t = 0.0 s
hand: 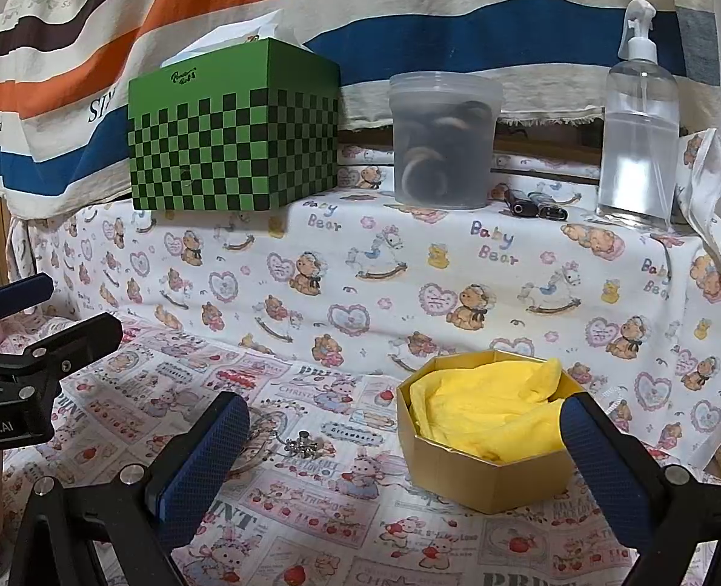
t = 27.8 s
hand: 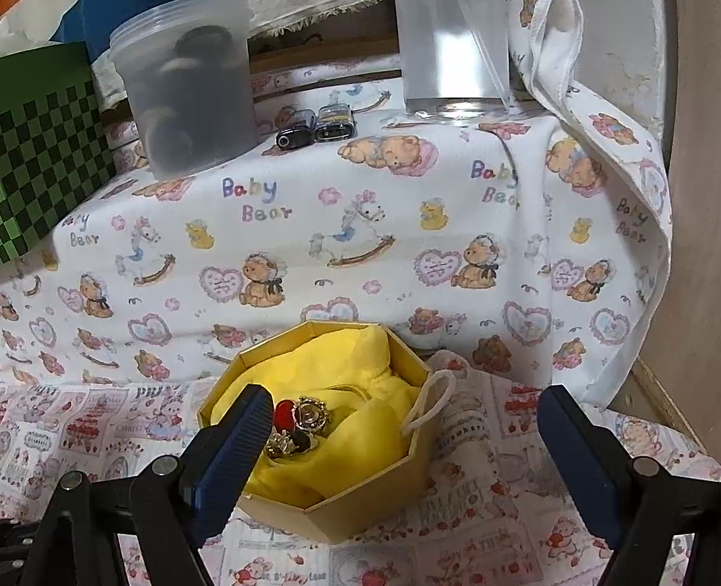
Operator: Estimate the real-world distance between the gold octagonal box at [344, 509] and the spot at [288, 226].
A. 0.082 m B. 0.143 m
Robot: B
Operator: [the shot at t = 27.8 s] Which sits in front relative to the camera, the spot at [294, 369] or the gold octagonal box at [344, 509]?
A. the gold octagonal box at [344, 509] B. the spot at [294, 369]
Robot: A
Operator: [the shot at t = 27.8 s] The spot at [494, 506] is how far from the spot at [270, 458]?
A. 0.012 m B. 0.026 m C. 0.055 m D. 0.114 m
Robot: D
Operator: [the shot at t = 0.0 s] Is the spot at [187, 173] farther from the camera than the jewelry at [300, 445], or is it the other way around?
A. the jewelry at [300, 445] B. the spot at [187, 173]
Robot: B
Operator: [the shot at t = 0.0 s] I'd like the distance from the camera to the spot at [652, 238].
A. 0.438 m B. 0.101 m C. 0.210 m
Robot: C
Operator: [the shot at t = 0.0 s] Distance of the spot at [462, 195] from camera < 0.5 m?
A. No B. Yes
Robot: B
